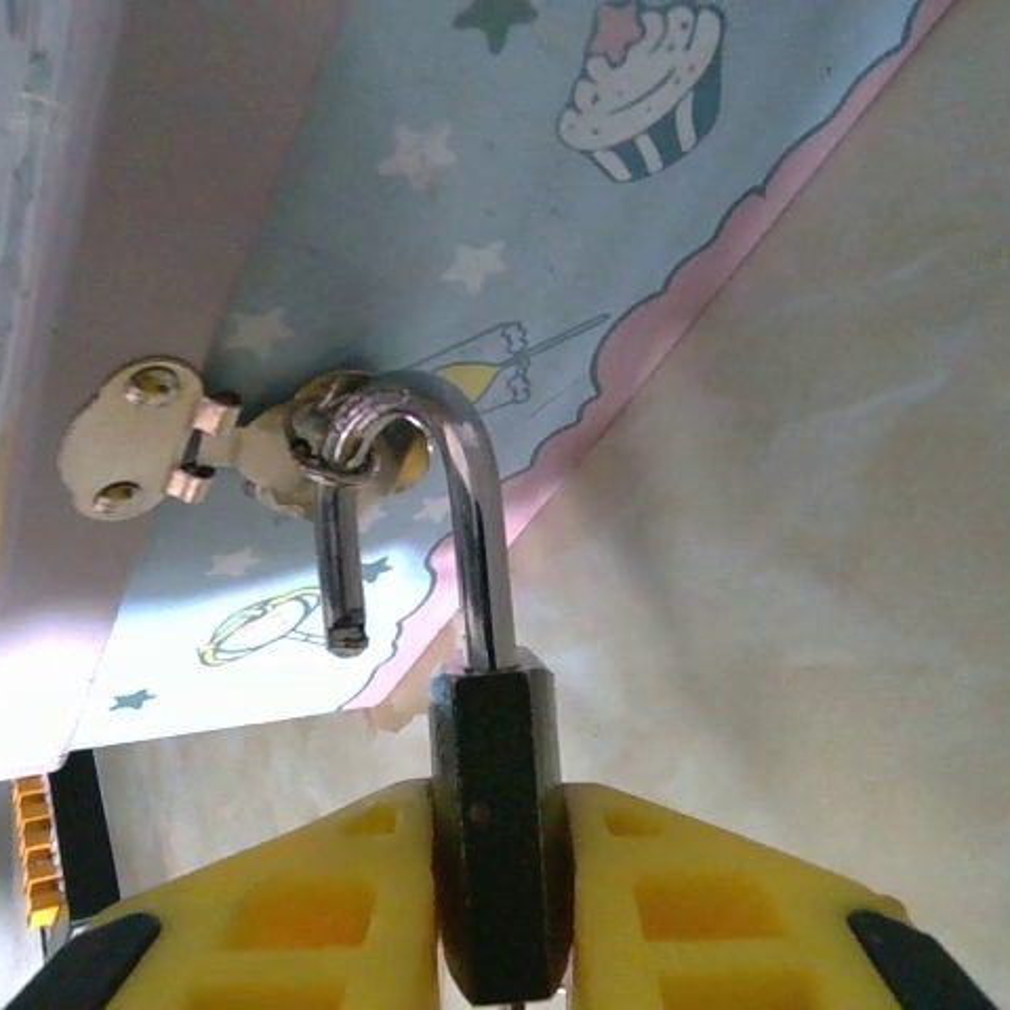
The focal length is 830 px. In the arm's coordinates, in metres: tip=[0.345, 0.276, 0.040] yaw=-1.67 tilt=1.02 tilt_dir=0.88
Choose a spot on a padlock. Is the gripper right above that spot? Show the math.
Padlock: at (493, 737)
Spot straight below the gripper: (671, 783)
Gap right in the picture ≈ 0.012 m (measured in the arm's xy plane; from this camera angle, the point appears left of the landing spot)
Gap up in the picture ≈ 0.013 m
Picture right, in the arm's axes = (cos(yaw), sin(yaw)) = (cos(-1.67), sin(-1.67)) = (-0.099, -0.995)
Picture up, in the arm's axes = (-sin(yaw), cos(yaw)) = (0.995, -0.099)
Move = gap right × picture right + gap up × picture up = 0.012 × (-0.099, -0.995) + 0.013 × (0.995, -0.099) = (0.012, -0.013) m
Target = tip + move = (0.345, 0.276) + (0.012, -0.013) = (0.357, 0.263) m
Distance to move = √(0.012² + (-0.013)²) = 0.018 m
Lined up (within 0.02 m)? 0.018 < 0.02, so yes
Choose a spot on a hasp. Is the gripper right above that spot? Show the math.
Hasp: at (142, 440)
Spot straight below the gripper: (671, 783)
Gap right in the picture ≈ -0.010 m
Gap up in the picture ≈ 0.042 m
Picture right, in the arm's axes = (cos(yaw), sin(yaw)) = (cos(-1.67), sin(-1.67)) = (-0.099, -0.995)
Picture up, in the arm's axes = (-sin(yaw), cos(yaw)) = (0.995, -0.099)
Move = gap right × picture right + gap up × picture up = -0.010 × (-0.099, -0.995) + 0.042 × (0.995, -0.099) = (0.043, 0.006) m
Target = tip + move = (0.345, 0.276) + (0.043, 0.006) = (0.388, 0.282) m
Distance to move = √(0.043² + 0.006²) = 0.043 m
Lined up (within 0.02 m)? 0.043 ≥ 0.02, so no
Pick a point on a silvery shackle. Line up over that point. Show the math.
Silvery shackle: at (472, 495)
Spot straight below the gripper: (671, 783)
Gap right in the picture ≈ 0.007 m (measured in the arm's xy plane; from this camera angle, the point appears left of the landing spot)
Gap up in the picture ≈ 0.037 m
Picture right, in the arm's axes = (cos(yaw), sin(yaw)) = (cos(-1.67), sin(-1.67)) = (-0.099, -0.995)
Picture up, in the arm's axes = (-sin(yaw), cos(yaw)) = (0.995, -0.099)
Move = gap right × picture right + gap up × picture up = 0.007 × (-0.099, -0.995) + 0.037 × (0.995, -0.099) = (0.036, -0.011) m
Target = tip + move = (0.345, 0.276) + (0.036, -0.011) = (0.381, 0.265) m
Distance to move = √(0.036² + (-0.011)²) = 0.038 m
Lined up before the move (within 0.02 m)? 0.038 ≥ 0.02, so no
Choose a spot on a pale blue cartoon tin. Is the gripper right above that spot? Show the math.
Pale blue cartoon tin: at (518, 190)
Spot straight below the gripper: (671, 783)
Gap right in the picture ≈ 0.015 m (measured in the arm's xy plane; from this camera angle, the point appears left of the landing spot)
Gap up in the picture ≈ 0.066 m
Picture right, in the arm's axes = (cos(yaw), sin(yaw)) = (cos(-1.67), sin(-1.67)) = (-0.099, -0.995)
Picture up, in the arm's axes = (-sin(yaw), cos(yaw)) = (0.995, -0.099)
Move = gap right × picture right + gap up × picture up = 0.015 × (-0.099, -0.995) + 0.066 × (0.995, -0.099) = (0.064, -0.021) m
Target = tip + move = (0.345, 0.276) + (0.064, -0.021) = (0.409, 0.255) m
Distance to move = √(0.064² + (-0.021)²) = 0.067 m
Lined up (within 0.02 m)? 0.067 ≥ 0.02, so no
